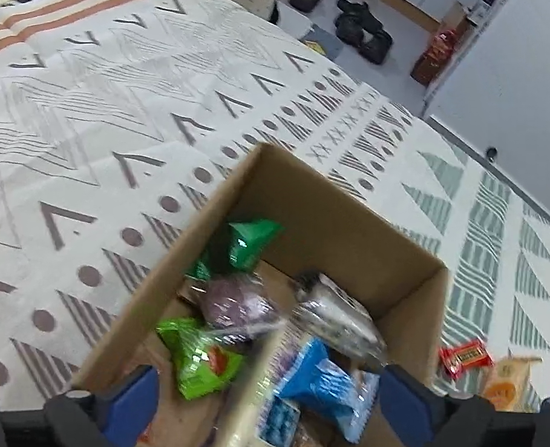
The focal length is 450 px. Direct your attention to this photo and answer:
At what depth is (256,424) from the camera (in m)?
0.224

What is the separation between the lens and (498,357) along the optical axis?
380 mm

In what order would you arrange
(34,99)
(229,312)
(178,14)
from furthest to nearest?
(178,14)
(34,99)
(229,312)

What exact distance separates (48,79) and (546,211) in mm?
1650

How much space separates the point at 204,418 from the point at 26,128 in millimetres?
275

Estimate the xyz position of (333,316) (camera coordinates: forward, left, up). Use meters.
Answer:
(0.269, -0.036, -0.056)

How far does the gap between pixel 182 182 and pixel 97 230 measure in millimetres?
86

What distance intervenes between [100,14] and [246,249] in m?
0.402

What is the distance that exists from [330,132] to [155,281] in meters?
0.358

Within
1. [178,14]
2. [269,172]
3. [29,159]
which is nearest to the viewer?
[269,172]

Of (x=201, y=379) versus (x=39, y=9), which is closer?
(x=201, y=379)

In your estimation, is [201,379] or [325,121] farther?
[325,121]

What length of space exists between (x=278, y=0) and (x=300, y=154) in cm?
158.4

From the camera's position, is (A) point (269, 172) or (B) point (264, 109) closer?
(A) point (269, 172)

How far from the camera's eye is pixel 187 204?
347mm

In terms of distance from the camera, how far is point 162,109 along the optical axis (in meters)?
0.411

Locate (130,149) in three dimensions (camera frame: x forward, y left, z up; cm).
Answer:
(36.3, 12.0, 6.4)

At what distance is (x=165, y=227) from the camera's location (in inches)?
12.81

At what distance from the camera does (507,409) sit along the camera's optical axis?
299mm

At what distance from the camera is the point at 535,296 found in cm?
46.6

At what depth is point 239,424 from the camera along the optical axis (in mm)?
220

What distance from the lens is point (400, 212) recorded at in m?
0.460

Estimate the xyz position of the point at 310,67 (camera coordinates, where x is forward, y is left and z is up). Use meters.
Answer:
(0.579, -0.047, 0.210)
